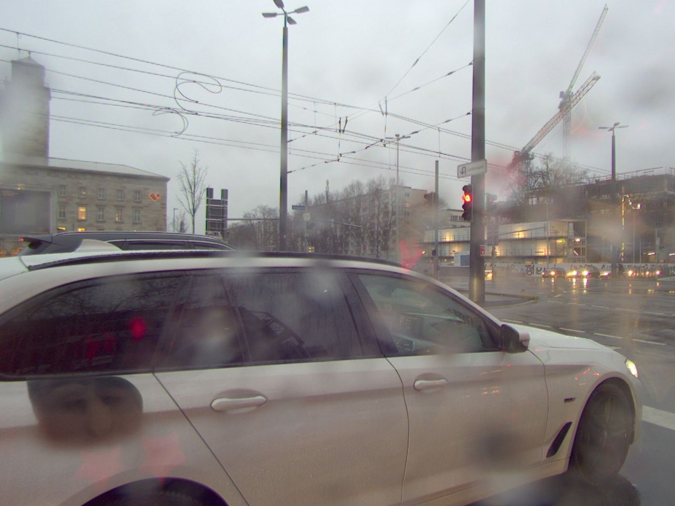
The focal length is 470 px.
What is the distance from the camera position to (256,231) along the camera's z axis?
2.25 metres

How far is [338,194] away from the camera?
2338cm

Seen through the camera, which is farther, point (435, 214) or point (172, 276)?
point (435, 214)

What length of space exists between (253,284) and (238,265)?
0.14m

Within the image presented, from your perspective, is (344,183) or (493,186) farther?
(344,183)

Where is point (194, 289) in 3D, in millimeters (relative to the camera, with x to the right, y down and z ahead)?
(-626, 155, 2069)

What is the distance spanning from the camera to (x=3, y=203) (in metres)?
45.5

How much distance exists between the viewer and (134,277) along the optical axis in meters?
1.93

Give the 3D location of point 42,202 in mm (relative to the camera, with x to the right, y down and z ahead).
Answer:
(-29608, -4874, 47112)

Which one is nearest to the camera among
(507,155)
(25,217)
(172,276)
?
(172,276)

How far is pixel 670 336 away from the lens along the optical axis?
28.2 ft

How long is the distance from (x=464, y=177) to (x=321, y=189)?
9809mm

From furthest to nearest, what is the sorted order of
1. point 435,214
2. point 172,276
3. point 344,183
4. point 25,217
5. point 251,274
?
point 25,217 → point 344,183 → point 435,214 → point 251,274 → point 172,276

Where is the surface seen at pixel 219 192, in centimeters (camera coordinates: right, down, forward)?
(-1059, -518, 4241)

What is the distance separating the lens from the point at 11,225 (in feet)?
150

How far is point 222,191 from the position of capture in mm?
42472

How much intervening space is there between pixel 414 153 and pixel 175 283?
1379 cm

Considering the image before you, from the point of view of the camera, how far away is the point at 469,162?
1479 centimetres

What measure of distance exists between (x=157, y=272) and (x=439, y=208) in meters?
14.0

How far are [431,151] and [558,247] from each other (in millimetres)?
69257

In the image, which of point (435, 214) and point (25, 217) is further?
point (25, 217)

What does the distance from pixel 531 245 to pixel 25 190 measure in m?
69.7

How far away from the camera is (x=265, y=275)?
2221mm
